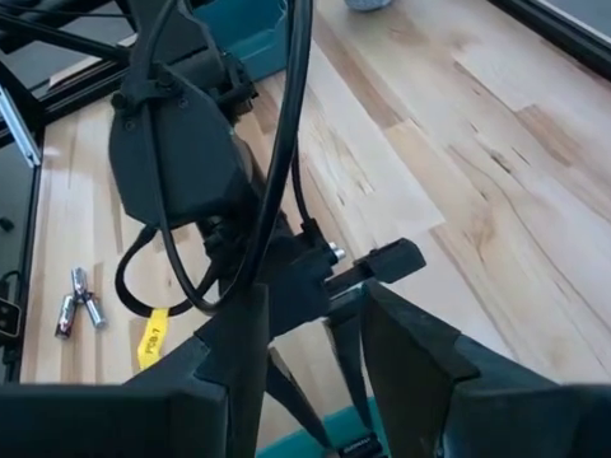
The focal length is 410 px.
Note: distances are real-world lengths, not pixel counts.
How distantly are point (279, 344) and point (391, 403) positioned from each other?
12.34 inches

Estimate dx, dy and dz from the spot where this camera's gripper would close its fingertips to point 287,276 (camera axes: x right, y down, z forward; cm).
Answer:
(-1.1, 0.4, 9.3)

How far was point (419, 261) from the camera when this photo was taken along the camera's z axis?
0.26m

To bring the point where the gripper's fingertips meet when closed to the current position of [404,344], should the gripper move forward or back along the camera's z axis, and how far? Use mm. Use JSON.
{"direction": "back", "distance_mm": 31}

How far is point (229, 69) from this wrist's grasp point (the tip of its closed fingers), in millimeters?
203

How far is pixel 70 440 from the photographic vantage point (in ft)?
0.11

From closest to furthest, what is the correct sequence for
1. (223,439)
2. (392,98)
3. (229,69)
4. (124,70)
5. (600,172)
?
(223,439)
(229,69)
(600,172)
(392,98)
(124,70)

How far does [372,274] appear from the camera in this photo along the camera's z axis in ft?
0.84

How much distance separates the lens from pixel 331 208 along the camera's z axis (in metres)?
0.47

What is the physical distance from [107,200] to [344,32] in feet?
1.45

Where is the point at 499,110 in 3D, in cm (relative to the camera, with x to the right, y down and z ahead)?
(21.7, -13.4, 48.3)

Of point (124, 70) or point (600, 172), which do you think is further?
point (124, 70)

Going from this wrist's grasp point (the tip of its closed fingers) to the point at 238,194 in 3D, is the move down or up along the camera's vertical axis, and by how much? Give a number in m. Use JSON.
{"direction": "up", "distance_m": 0.036}

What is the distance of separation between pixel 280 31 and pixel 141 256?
0.41m

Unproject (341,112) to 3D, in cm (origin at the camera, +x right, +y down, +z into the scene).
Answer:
(4.6, -15.3, 54.8)

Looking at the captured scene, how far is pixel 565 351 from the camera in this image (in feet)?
1.09

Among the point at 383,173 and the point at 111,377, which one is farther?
the point at 383,173

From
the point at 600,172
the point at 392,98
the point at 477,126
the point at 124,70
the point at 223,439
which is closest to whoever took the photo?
the point at 223,439

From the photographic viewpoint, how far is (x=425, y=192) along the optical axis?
445 millimetres

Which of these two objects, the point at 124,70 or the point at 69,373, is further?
the point at 124,70

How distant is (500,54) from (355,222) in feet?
0.97

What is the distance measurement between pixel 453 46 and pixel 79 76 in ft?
2.17

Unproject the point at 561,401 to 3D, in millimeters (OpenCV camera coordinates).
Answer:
(25, 17, 43)

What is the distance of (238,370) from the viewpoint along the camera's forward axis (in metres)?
0.07

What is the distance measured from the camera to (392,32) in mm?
617

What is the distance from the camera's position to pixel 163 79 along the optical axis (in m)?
0.19

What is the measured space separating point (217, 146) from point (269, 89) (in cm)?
46.2
